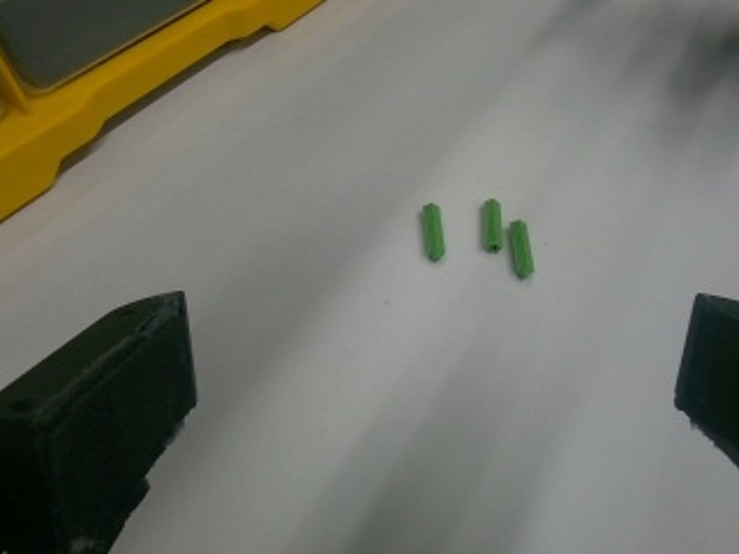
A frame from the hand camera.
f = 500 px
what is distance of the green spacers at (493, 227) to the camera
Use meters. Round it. 0.20 m.
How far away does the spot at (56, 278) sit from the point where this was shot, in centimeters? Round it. 18 cm.
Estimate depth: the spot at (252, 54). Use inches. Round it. 10 in.
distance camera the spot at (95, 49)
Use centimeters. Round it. 20 cm.
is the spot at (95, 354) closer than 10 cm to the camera Yes.
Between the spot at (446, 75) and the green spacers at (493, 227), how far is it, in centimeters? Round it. 11 cm.
